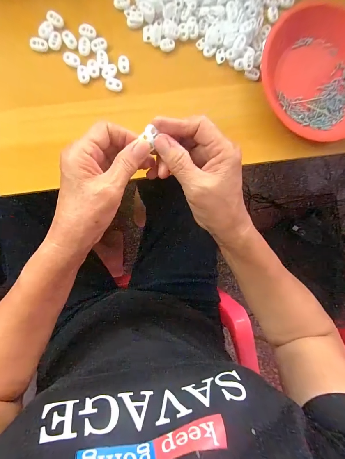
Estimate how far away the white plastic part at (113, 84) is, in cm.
33.1
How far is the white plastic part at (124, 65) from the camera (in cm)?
33.2
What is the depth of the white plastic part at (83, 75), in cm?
32.5
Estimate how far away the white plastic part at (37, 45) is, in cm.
31.7
